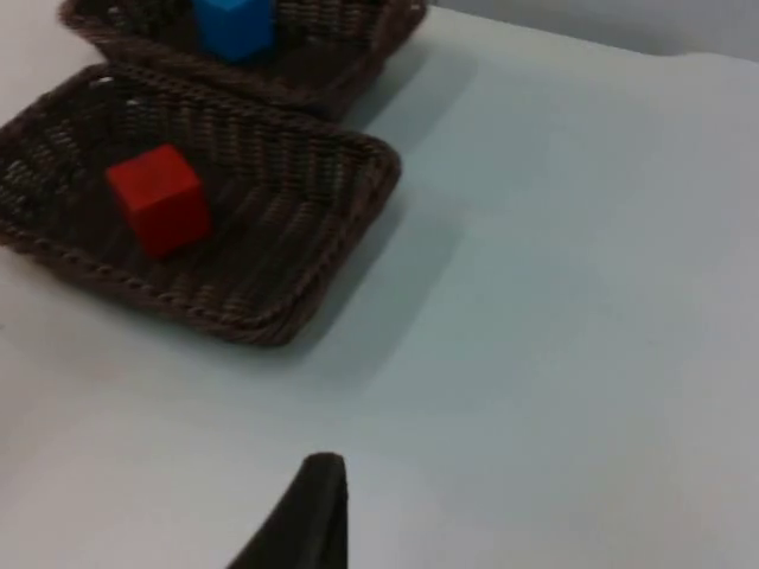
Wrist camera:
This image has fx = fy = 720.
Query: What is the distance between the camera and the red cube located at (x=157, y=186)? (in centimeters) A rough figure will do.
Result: 49 centimeters, roughly.
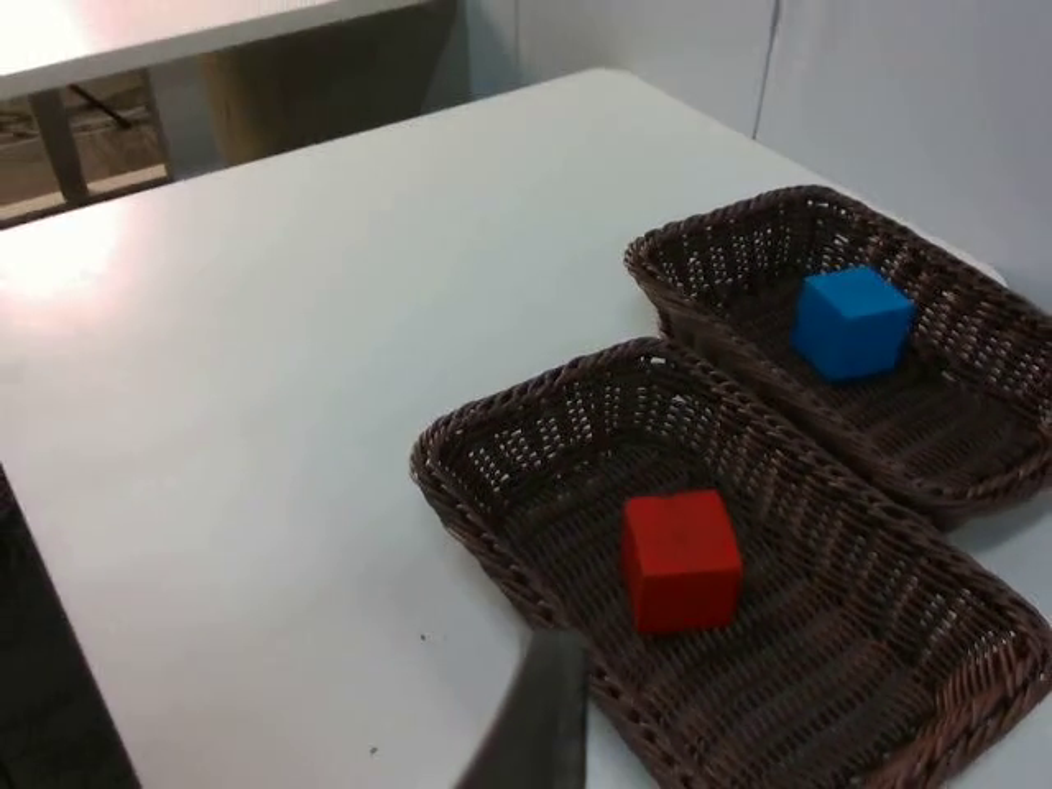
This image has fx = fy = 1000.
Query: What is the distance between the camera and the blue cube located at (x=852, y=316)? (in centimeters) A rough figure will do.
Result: 61 centimeters, roughly.
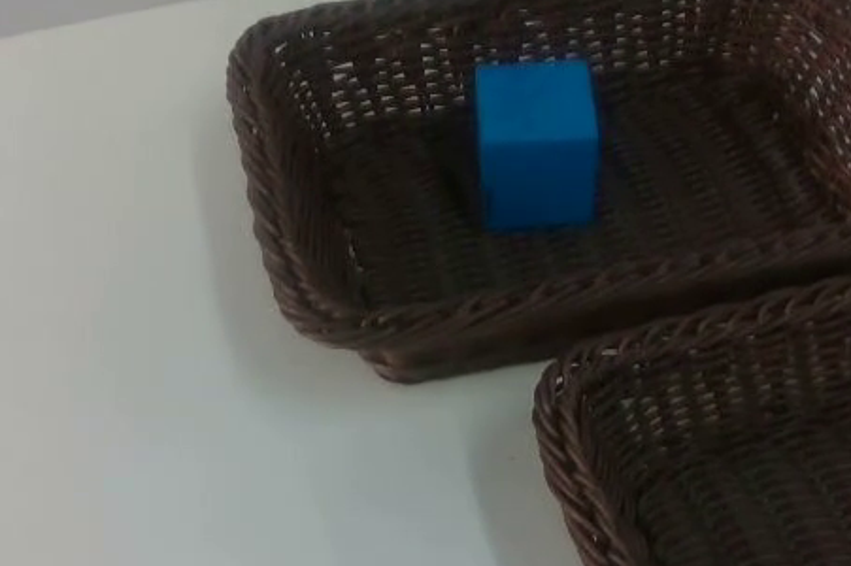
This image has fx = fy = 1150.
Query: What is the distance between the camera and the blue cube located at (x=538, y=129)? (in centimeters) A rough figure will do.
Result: 48 centimeters, roughly.
